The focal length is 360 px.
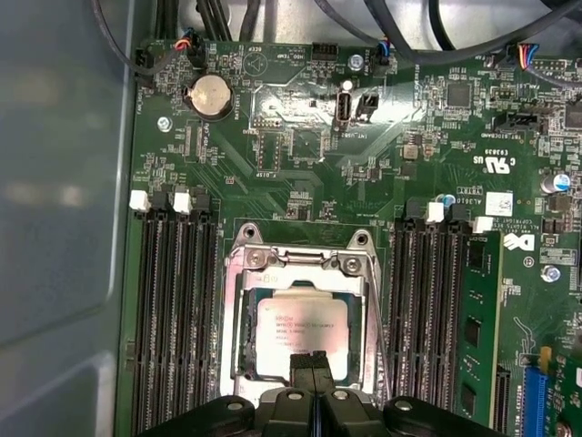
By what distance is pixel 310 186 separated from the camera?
17.9 centimetres

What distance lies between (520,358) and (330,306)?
9.8cm

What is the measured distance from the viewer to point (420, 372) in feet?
0.57

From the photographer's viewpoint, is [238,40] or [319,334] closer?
[319,334]

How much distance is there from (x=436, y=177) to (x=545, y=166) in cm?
5.3

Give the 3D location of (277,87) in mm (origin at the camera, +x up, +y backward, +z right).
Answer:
(67, -181, -6)

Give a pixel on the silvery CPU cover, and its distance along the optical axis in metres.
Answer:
(232,319), 0.177 metres

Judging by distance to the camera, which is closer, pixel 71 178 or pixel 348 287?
pixel 71 178

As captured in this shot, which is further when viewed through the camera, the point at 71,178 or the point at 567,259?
the point at 567,259

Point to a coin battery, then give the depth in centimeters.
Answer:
(210, 96), 17.6 centimeters

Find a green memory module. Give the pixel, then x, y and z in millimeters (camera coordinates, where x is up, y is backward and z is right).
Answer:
(472,327), at (-46, -159, 81)

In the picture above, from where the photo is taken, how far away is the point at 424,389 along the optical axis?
0.570ft

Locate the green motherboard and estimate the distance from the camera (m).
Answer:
(299,137), 0.180 m

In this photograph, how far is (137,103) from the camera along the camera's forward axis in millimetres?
183

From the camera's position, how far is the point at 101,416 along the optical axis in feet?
0.58

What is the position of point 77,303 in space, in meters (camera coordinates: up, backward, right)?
(-0.034, -0.149, -0.088)

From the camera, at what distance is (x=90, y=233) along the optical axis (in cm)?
15.5

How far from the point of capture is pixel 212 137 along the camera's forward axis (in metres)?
0.18

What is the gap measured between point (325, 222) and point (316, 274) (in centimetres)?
2.6

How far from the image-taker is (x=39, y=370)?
5.08 inches

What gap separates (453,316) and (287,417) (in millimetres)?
112
